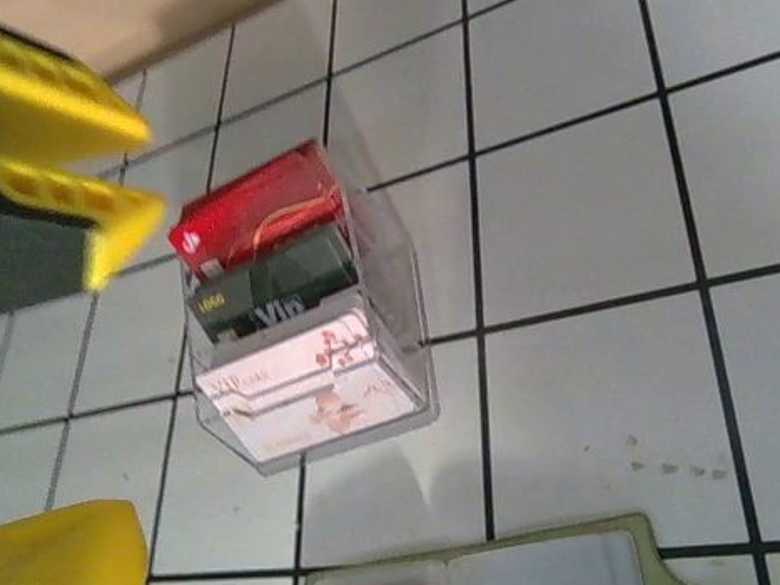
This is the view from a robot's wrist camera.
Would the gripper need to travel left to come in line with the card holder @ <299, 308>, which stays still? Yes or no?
yes

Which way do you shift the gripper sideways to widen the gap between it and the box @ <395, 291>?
right

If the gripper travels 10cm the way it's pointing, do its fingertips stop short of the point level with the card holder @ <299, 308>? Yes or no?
yes

